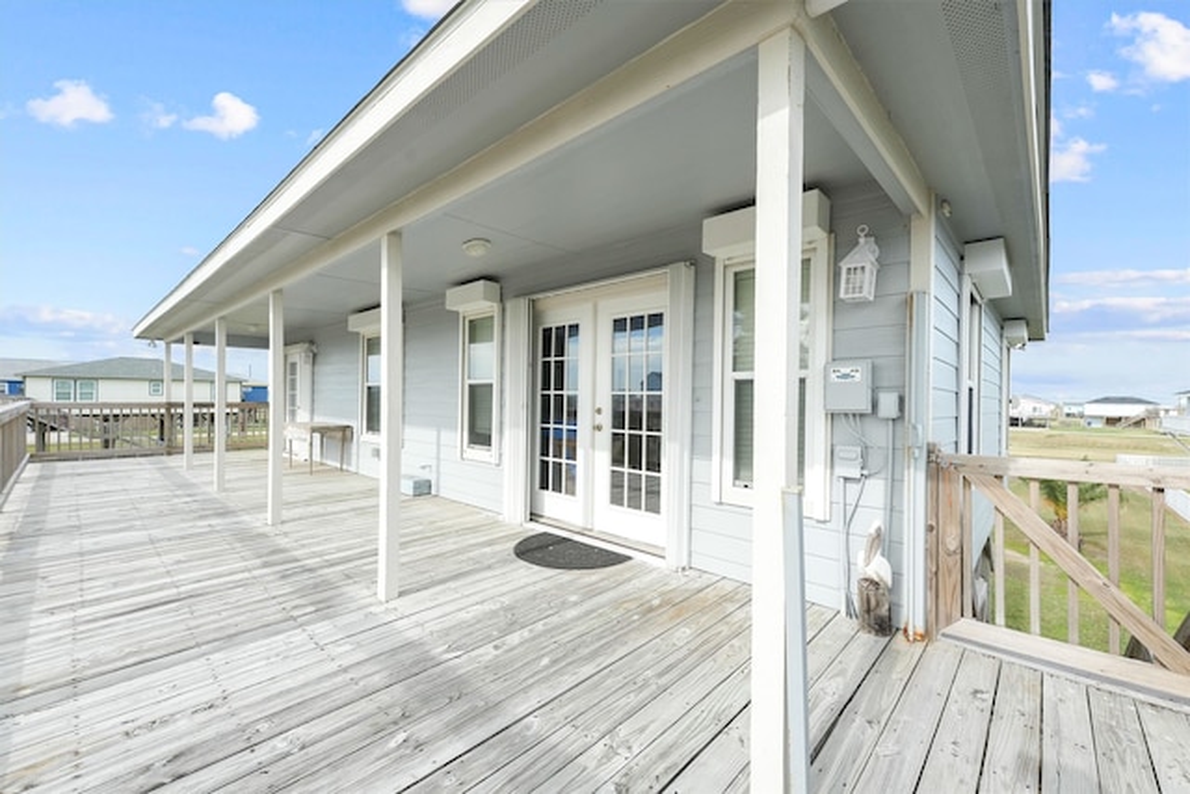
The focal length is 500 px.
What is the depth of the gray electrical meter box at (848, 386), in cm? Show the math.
Endpoints: (848, 359), (848, 414)
Real span ≈ 28.6 cm
Span in pixels = 414 - 359 = 55 px
Distance = focal length × real span / span in pixels = 500 × 28.6 / 55 = 260.0 cm
